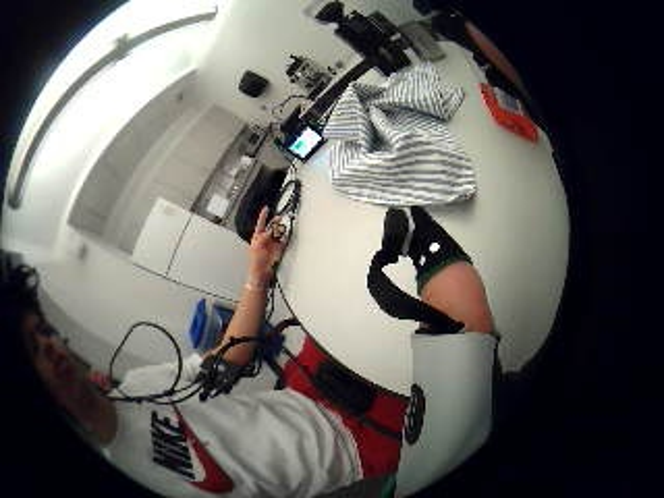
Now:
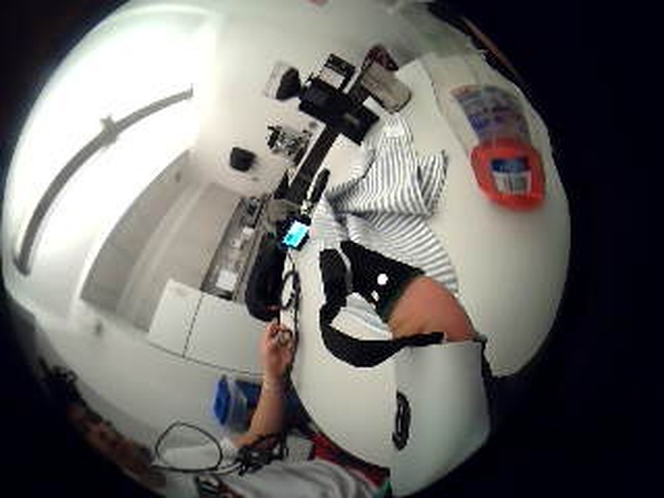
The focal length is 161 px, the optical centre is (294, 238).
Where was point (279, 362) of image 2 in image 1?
[266, 258]
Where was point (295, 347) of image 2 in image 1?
[286, 245]
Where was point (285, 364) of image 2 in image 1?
[273, 261]
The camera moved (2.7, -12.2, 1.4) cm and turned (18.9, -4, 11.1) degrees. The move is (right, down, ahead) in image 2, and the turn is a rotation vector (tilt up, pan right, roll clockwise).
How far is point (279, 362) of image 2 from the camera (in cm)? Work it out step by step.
In image 1: (266, 258)
Lens distortion: too large to triangulate
Depth ≈ 30.9 cm
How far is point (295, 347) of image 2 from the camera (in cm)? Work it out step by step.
In image 1: (286, 245)
Lens distortion: too large to triangulate
Depth ≈ 33.1 cm
